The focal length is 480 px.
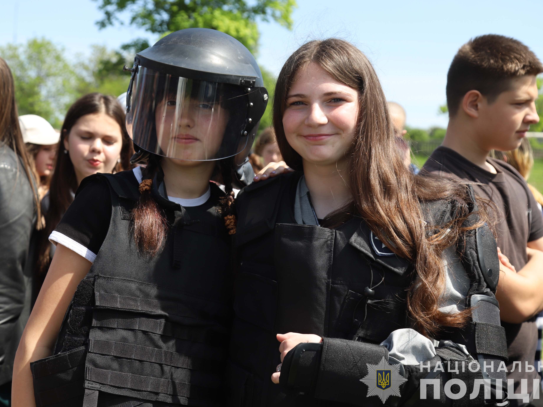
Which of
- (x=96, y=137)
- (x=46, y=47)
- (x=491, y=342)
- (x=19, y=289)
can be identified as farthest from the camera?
(x=46, y=47)

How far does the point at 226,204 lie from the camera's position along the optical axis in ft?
6.85

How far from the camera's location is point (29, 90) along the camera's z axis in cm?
3103

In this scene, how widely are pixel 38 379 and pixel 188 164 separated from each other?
0.99 meters

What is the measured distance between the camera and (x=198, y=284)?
185 centimetres

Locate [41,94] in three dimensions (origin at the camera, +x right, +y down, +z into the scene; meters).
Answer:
(-15.23, -7.26, 31.78)

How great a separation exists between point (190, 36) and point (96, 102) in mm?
1307

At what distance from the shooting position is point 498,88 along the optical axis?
2529 mm

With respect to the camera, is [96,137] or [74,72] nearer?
[96,137]

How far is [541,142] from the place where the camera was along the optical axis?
1745 inches

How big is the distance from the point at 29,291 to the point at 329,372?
189 cm

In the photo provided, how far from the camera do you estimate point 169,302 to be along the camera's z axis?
70.2 inches

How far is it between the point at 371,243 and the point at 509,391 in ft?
2.03

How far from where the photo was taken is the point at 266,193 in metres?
1.89

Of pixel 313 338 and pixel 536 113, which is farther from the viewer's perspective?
pixel 536 113

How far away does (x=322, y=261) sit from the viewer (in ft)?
5.34

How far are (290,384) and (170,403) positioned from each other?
20.1 inches

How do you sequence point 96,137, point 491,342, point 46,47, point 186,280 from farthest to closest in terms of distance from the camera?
1. point 46,47
2. point 96,137
3. point 186,280
4. point 491,342

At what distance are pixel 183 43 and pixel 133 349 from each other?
4.07 ft

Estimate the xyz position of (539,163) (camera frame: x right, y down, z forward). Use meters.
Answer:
(18.72, -2.79, 34.30)

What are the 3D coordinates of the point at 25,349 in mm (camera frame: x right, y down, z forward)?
(-907, 540, 1765)

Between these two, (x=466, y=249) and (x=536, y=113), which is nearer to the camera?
(x=466, y=249)

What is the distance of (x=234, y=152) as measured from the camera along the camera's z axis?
2.10m
